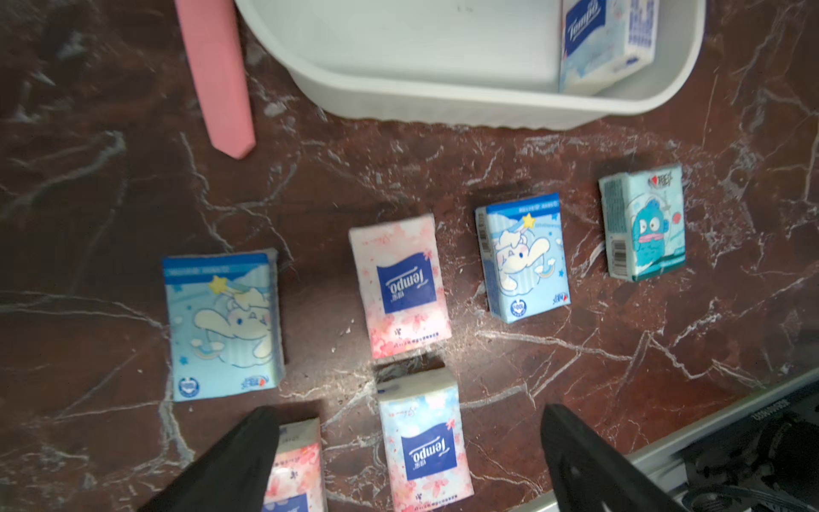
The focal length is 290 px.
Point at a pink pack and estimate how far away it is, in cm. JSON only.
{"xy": [393, 248], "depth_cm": 16.8}
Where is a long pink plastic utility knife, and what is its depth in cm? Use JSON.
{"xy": [200, 34], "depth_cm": 16.0}
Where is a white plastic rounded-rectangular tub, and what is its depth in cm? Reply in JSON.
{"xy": [428, 61], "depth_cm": 19.2}
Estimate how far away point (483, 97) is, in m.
0.136
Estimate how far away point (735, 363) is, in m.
0.269
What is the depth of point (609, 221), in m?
0.221
